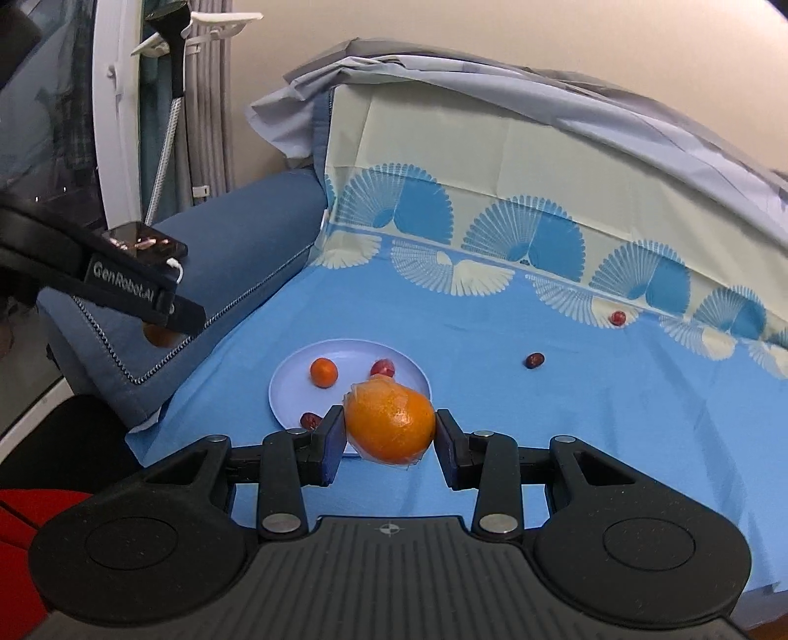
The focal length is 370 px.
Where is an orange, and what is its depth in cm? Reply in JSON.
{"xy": [389, 421], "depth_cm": 12.6}
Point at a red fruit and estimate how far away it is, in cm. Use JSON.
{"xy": [535, 361], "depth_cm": 52.6}
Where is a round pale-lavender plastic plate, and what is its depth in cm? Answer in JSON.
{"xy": [294, 394], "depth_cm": 44.5}
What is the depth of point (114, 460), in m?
0.30
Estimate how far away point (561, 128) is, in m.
0.62
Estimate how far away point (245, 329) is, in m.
0.53
